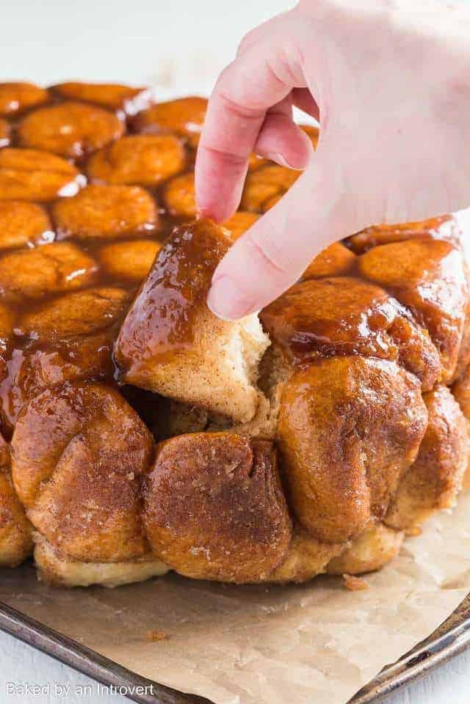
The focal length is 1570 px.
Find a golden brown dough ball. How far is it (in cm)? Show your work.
Location: (191, 331)
Edges: (169, 237), (214, 411)
Size in the image = sqrt((214 - 169)**2 + (411 - 237)**2) = 180 px
Real size ~ 5.8 cm
Distance from the camera = focal length * real size / size in the image = 1570 * 5.8 / 180 = 50.6 cm
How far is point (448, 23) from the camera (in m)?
0.434
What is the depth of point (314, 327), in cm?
51.4
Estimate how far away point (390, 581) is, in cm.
53.7
